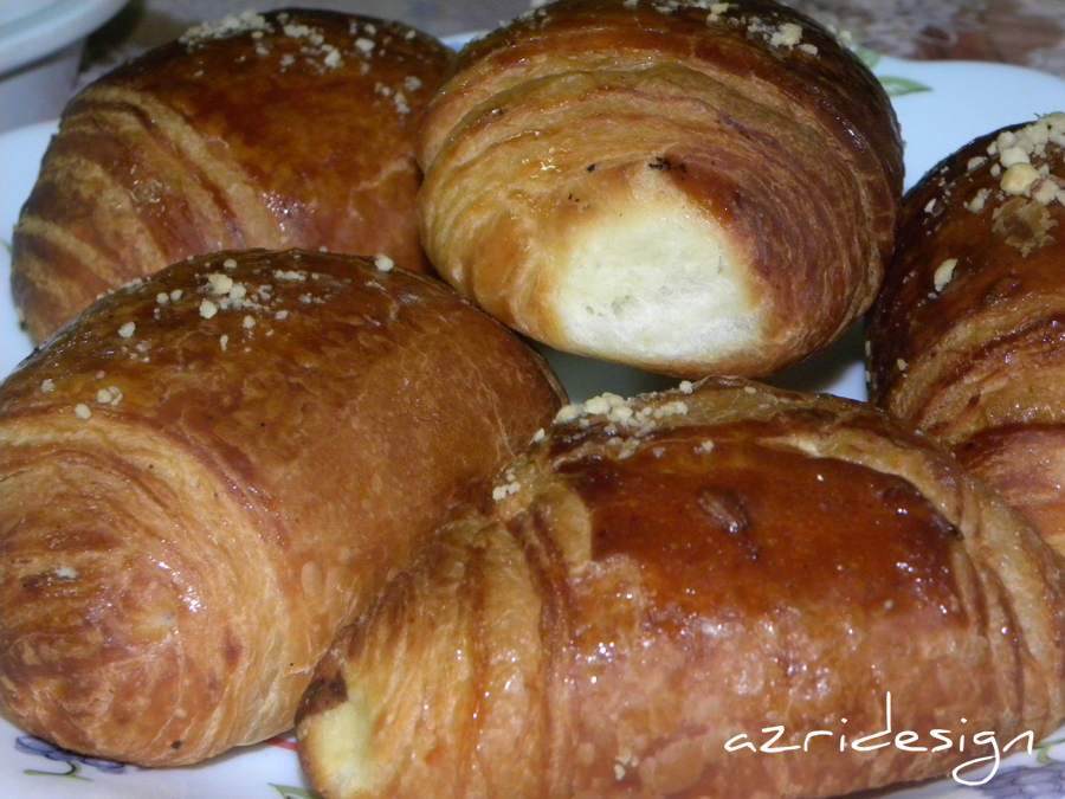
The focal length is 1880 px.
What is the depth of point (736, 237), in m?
0.33
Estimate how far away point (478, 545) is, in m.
0.30
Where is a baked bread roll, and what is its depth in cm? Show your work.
Position in the image: (228, 155)
Edge pixels: (15, 240), (449, 63)
Size in pixels = √((449 - 15)² + (240 - 63)²) = 469 px
Actual size ≈ 9.5 cm
Depth = focal length · actual size / size in pixels = 1880 · 9.5 / 469 = 38.1 cm
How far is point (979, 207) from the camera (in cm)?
34.7
